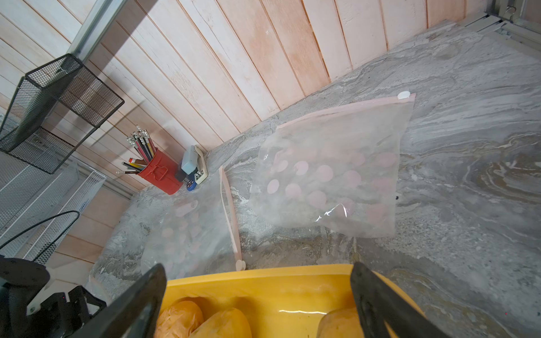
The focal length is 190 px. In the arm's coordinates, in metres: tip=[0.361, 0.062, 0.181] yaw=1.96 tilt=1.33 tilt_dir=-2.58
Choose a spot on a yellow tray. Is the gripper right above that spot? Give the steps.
Yellow tray: pixel (284, 298)
Going straight down, the gripper lands at: (333, 316)
Error right in the image ≈ -0.074 m
Error up in the image ≈ 0.031 m
Image right, in the arm's axes = (cos(yaw), sin(yaw)) = (cos(1.96), sin(1.96)) = (-0.379, 0.925)
Image up, in the arm's axes = (-sin(yaw), cos(yaw)) = (-0.925, -0.379)
Move = error right · image right + error up · image up = -0.074 · (-0.379, 0.925) + 0.031 · (-0.925, -0.379) = (-0.001, -0.080) m
Goal = tip + move = (0.361, 0.062) + (-0.001, -0.080) = (0.360, -0.018) m
Length of the move = √((-0.001)² + (-0.080)²) = 0.080 m
Lined up (within 0.02 m)? 0.080 ≥ 0.02, so no
